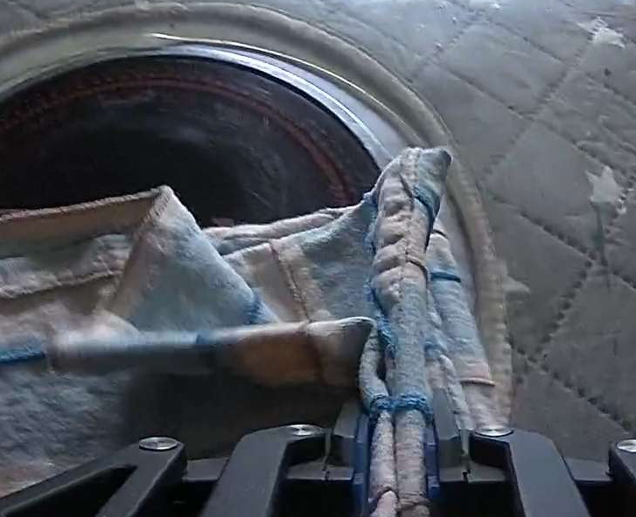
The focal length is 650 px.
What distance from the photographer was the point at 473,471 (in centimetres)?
9.7

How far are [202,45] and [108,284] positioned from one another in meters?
0.17

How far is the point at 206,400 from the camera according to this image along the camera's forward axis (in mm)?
173

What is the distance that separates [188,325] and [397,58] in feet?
0.61

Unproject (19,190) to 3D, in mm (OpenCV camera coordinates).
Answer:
(-129, -28, 258)

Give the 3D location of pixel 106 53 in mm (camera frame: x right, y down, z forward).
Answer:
(-108, -101, 304)

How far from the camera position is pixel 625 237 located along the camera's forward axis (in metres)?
0.25

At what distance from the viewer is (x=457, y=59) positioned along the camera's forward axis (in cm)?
30.2

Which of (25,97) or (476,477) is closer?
(476,477)

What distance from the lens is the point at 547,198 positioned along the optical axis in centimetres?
25.6

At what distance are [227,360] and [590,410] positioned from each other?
126mm

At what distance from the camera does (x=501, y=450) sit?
0.10 m

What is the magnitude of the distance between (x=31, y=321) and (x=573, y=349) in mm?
182

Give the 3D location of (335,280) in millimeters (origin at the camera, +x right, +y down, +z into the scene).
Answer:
(5, 6, 185)

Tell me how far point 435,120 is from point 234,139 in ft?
0.29

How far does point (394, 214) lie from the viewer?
0.20 metres

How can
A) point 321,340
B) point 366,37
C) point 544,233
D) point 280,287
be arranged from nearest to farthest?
point 321,340, point 280,287, point 544,233, point 366,37

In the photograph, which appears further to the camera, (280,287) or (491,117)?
(491,117)

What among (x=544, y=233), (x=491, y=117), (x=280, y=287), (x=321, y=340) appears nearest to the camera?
(x=321, y=340)

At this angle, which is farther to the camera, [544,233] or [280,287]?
[544,233]

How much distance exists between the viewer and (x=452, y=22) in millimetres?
319

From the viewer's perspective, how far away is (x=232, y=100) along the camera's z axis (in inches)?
11.29

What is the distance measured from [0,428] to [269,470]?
0.12 m
